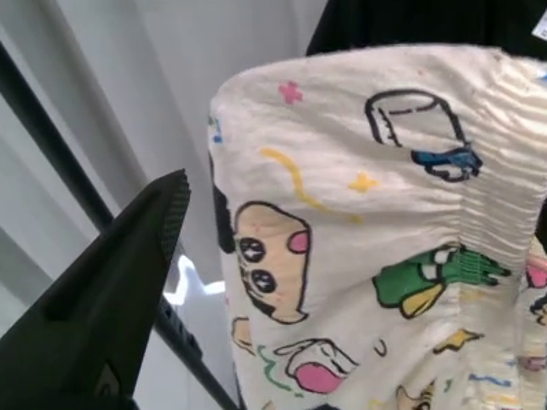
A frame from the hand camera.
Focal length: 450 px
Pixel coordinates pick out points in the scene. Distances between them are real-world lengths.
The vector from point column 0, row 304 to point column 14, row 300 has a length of 30mm.
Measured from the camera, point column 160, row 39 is 703mm away.
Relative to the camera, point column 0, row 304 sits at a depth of 1085mm.
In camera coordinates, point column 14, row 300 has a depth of 1087mm.
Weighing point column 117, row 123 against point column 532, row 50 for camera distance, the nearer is point column 532, row 50.
